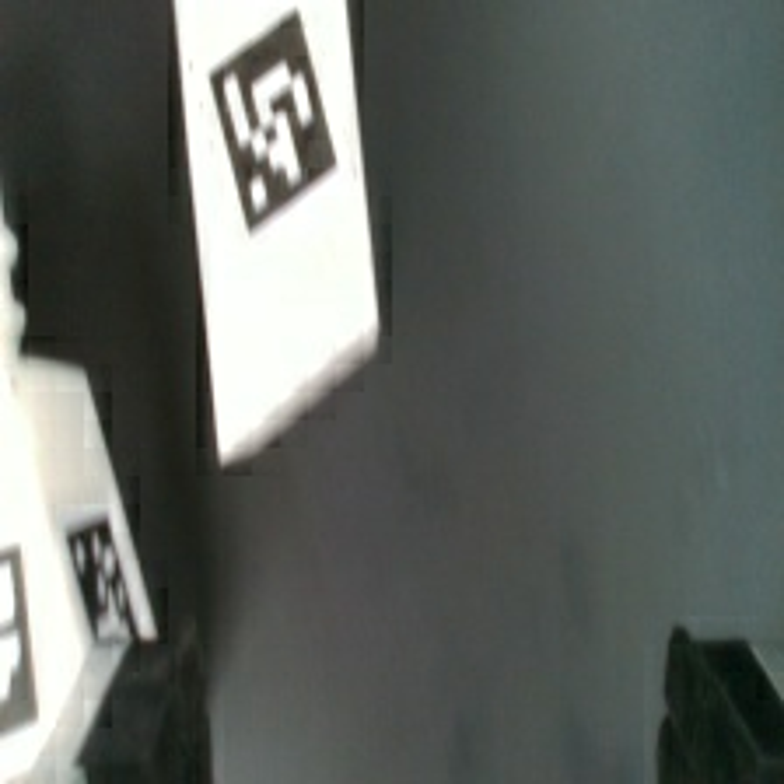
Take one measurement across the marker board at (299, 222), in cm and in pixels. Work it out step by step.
True size ≈ 3.4 cm
Edge pixels: (199, 232), (366, 216)
Apparent size = √((366 − 199)² + (232 − 216)²) = 168 px
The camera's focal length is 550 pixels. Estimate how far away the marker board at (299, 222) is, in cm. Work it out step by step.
Distance from the camera = focal length × true size / apparent size = 550 × 3.4 / 168 = 11.1 cm
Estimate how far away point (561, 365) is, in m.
0.15
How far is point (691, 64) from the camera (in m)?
0.15
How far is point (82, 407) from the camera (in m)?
0.14
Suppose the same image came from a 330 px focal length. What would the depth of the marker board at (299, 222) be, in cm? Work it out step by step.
Distance from the camera = focal length × true size / apparent size = 330 × 3.4 / 168 = 6.7 cm
